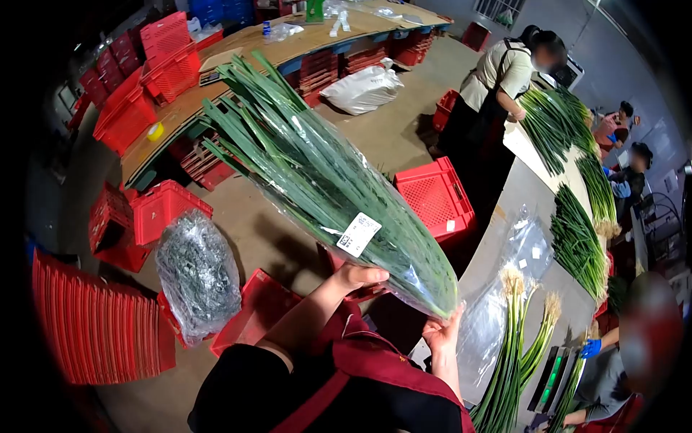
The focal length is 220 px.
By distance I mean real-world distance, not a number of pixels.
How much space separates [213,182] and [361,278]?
5.874ft

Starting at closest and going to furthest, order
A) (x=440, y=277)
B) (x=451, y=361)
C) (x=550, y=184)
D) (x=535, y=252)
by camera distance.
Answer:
1. (x=440, y=277)
2. (x=451, y=361)
3. (x=535, y=252)
4. (x=550, y=184)

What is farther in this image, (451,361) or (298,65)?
(298,65)

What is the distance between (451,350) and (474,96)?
1.285m

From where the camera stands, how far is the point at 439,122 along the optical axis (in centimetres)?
204.4

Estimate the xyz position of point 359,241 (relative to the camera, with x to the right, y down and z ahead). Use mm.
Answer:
(-5, 28, 254)

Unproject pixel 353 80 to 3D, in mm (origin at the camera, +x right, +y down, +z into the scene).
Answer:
(-102, -1305, 1834)

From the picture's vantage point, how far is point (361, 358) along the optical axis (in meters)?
0.241

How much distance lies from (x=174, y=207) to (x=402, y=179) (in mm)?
1332

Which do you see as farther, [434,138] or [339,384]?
[434,138]

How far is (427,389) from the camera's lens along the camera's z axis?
212mm

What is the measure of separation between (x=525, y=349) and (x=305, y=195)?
1089 millimetres

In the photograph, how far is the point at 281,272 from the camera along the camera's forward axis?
1441mm

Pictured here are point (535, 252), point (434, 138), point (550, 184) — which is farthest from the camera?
point (434, 138)

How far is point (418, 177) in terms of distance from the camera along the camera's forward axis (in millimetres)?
1154

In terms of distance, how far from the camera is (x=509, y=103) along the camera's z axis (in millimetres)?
939

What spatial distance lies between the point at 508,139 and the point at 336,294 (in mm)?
1287

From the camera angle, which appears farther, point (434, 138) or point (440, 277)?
point (434, 138)

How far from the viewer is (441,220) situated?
3.500 ft

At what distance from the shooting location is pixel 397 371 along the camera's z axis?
233 mm

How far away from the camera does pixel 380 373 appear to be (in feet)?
0.717

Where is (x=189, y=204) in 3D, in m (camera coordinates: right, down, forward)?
(-1.146, -0.079, 1.128)

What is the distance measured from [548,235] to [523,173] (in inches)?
14.32
